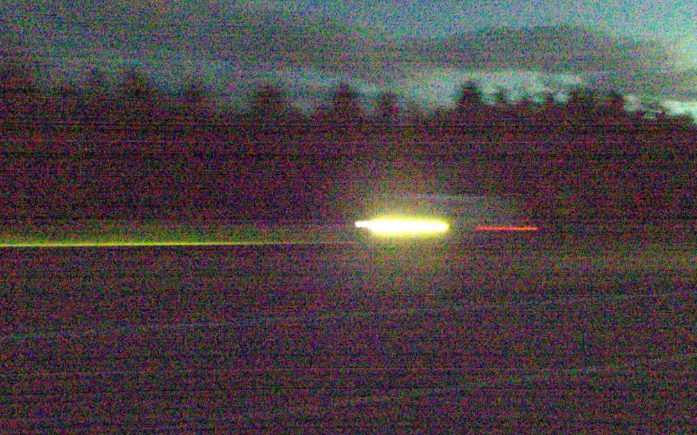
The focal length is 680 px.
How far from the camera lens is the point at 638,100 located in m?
69.6

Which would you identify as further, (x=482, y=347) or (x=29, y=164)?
(x=29, y=164)

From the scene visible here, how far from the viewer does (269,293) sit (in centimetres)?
1000

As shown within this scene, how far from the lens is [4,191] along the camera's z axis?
44.1 meters

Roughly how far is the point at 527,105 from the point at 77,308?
60467 mm

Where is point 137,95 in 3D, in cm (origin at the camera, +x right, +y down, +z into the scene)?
(-1722, -968, 5810)

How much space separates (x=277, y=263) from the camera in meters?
10.3

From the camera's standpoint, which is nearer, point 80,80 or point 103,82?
point 80,80

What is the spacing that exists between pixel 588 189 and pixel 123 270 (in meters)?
46.0

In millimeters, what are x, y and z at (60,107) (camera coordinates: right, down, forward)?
(-22899, -8446, 56962)

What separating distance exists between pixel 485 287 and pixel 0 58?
46142mm

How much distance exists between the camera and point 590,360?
21.5 feet

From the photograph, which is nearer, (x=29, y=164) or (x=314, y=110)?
(x=29, y=164)

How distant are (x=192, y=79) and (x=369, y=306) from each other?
56.7 meters

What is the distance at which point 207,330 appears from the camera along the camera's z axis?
26.1ft

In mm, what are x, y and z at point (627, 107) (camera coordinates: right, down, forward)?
(29111, -10953, 68807)

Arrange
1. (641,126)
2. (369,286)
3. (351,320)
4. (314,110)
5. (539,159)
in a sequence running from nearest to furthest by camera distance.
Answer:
(351,320), (369,286), (539,159), (641,126), (314,110)

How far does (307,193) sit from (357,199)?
45.0 ft

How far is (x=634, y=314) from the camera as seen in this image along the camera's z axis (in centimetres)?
949

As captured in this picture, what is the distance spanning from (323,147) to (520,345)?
163 feet

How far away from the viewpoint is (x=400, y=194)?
46117 millimetres

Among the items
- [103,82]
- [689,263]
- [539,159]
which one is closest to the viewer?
[689,263]

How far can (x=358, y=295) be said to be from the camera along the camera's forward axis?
1057 centimetres
